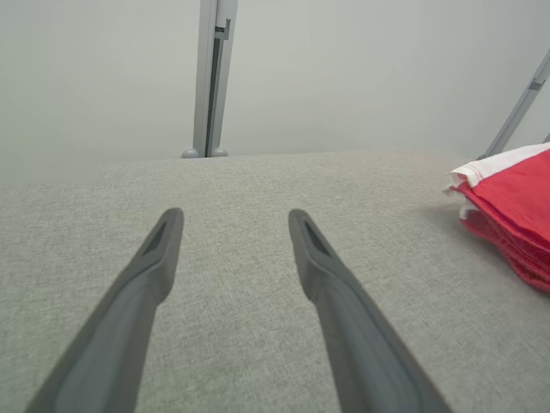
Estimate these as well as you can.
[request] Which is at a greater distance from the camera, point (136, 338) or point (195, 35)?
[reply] point (195, 35)
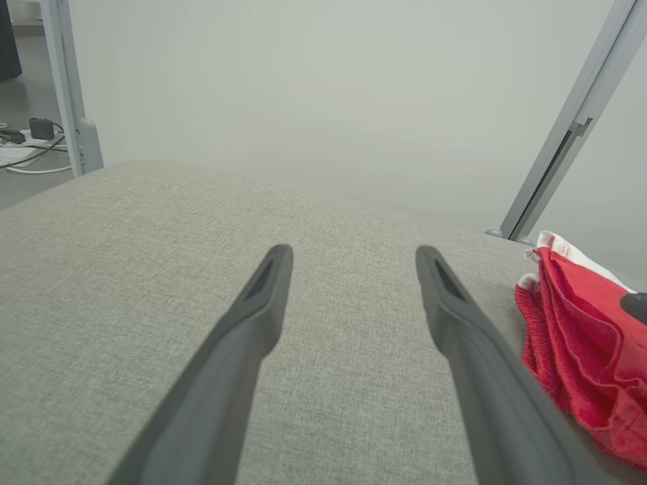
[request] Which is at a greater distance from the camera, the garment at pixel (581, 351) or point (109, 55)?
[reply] point (109, 55)
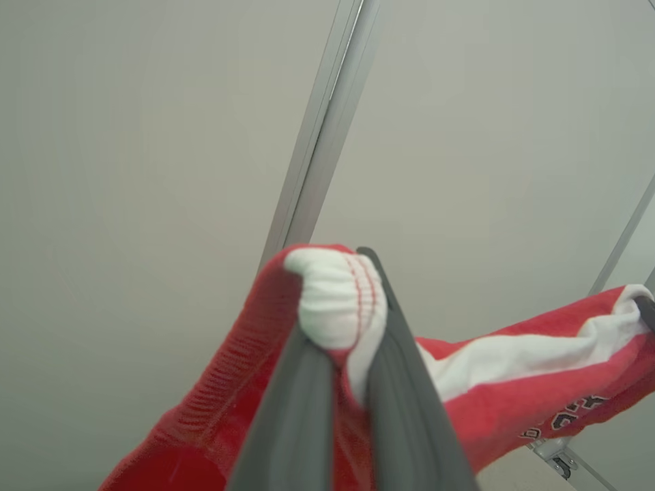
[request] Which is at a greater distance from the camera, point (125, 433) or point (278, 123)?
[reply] point (125, 433)
